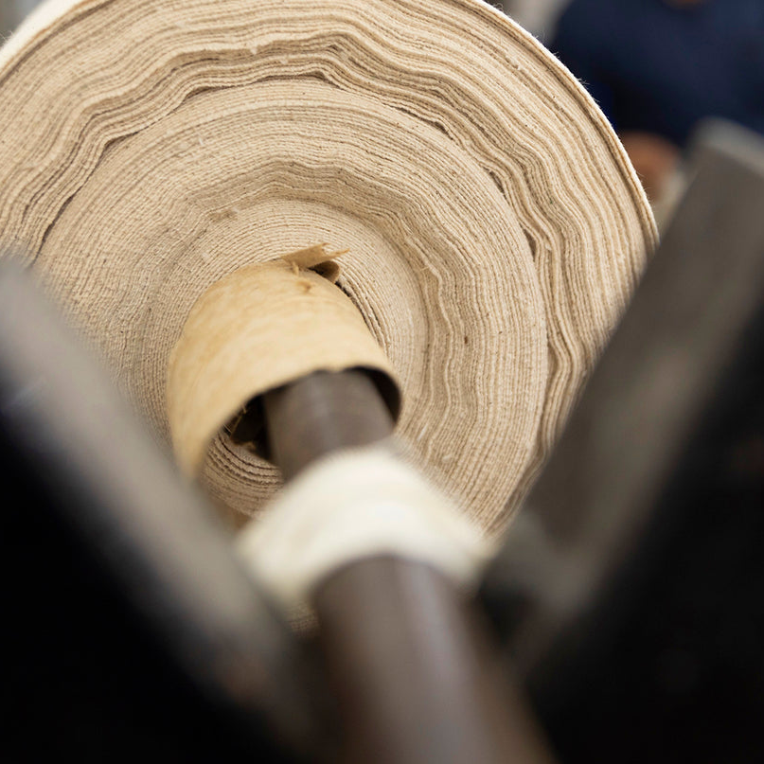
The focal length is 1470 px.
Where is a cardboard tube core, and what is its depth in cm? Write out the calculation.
Position in the image: (264, 347)
Opposite edges: (168, 408), (346, 295)
Size in pixels = √((346 − 168)² + (408 − 295)²) = 211 px
Actual size ≈ 6.5 cm
Depth = focal length × actual size ÷ size in pixels = 1470 × 6.5 ÷ 211 = 45.3 cm
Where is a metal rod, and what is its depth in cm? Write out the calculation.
Position in the image: (323, 417)
Opposite edges: (267, 436), (382, 397)
Size in pixels = √((382 − 267)² + (436 − 397)²) = 121 px
Actual size ≈ 3.4 cm
Depth = focal length × actual size ÷ size in pixels = 1470 × 3.4 ÷ 121 = 41.3 cm
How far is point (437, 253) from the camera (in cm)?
50.6
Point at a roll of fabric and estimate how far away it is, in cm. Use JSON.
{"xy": [278, 162], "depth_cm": 48.5}
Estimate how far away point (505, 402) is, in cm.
51.2
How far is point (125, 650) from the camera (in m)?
0.31
